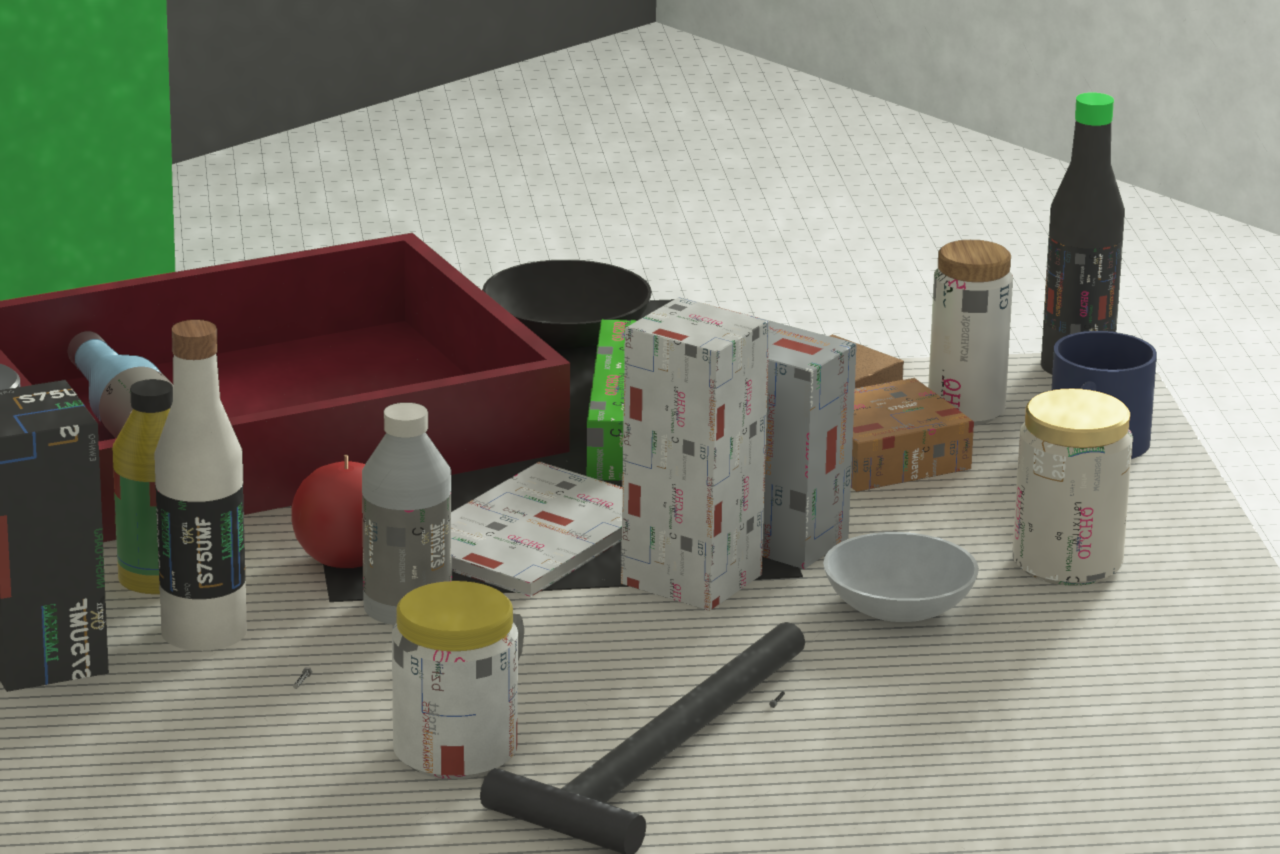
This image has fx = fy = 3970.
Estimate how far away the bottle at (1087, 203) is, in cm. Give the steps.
True size ~ 19.5 cm
Edges: (1079, 331), (1095, 93)
Apparent size = sqrt((1095 - 1079)**2 + (331 - 93)**2) = 239 px
Depth = focal length * true size / apparent size = 3970 * 19.5 / 239 = 323.9 cm
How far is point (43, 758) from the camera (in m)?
2.623
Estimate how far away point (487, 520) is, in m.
2.934
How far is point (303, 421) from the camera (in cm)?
295.5
